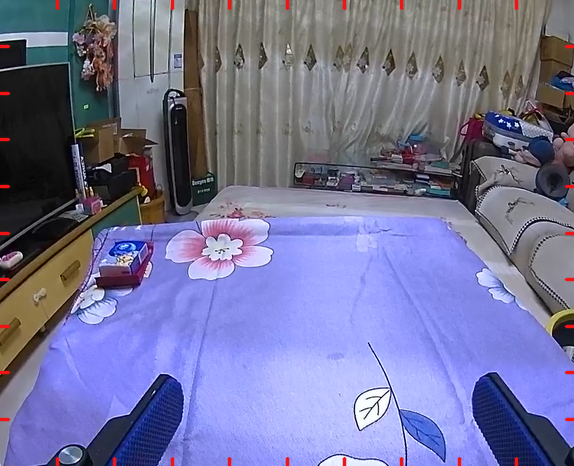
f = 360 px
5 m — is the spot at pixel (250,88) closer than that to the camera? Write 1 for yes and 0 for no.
1
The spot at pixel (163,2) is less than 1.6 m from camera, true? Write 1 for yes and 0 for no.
0
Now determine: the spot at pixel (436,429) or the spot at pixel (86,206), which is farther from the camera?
the spot at pixel (86,206)
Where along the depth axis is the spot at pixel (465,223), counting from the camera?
2.08 m
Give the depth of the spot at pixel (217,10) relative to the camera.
2.54 m
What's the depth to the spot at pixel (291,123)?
2.88 m
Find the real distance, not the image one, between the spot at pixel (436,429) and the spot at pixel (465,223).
2.10 m
